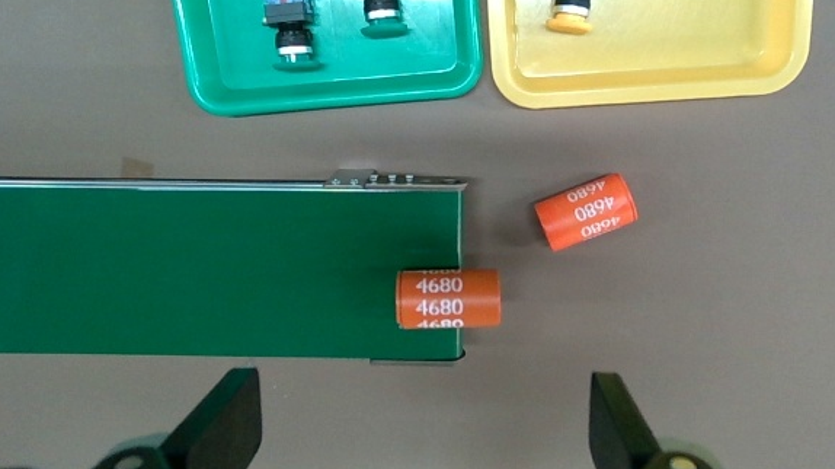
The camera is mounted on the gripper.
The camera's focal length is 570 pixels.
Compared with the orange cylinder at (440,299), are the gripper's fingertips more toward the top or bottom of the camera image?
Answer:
Bottom.
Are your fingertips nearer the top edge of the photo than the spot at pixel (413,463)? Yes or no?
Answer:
Yes.
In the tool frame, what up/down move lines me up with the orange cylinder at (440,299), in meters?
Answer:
0.060 meters down.
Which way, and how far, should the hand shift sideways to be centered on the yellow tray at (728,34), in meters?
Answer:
0.241 meters right.
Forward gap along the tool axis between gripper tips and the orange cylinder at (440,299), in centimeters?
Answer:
About 26.0 centimeters.
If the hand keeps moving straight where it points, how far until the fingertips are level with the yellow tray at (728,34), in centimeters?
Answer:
About 34.1 centimeters.
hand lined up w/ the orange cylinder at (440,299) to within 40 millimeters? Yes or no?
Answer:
No.
